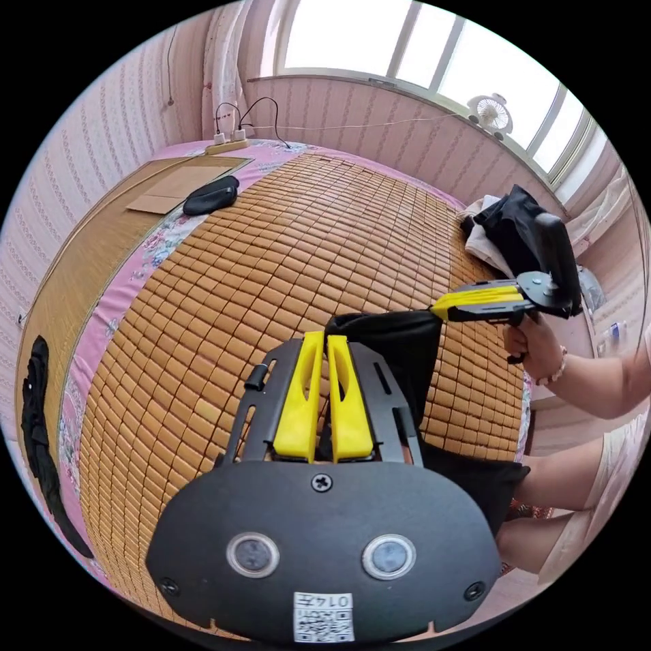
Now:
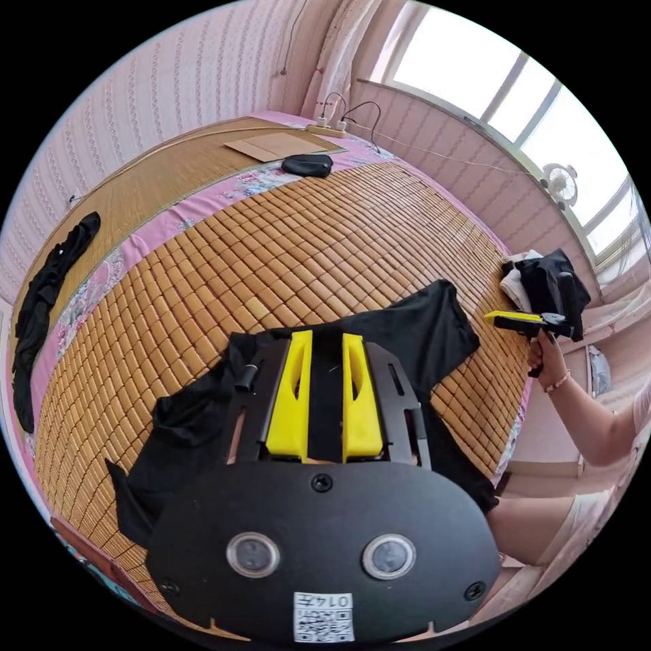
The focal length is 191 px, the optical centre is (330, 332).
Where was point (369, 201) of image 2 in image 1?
[289, 212]
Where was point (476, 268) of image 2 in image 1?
[433, 240]
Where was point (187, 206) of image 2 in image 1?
[106, 304]
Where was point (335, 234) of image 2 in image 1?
[259, 277]
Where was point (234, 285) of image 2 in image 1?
[176, 391]
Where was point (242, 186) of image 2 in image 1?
[149, 255]
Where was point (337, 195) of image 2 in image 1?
[251, 222]
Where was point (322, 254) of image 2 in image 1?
[252, 311]
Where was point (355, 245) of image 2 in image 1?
[286, 281]
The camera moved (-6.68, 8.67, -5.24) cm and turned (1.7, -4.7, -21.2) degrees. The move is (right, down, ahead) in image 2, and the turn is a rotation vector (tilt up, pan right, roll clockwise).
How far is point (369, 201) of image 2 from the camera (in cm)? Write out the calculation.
In image 1: (289, 212)
Lens distortion: too large to triangulate
Depth by eye ≈ 45.2 cm
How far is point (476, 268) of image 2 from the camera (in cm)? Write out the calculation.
In image 1: (433, 240)
Lens distortion: too large to triangulate
Depth by eye ≈ 46.6 cm
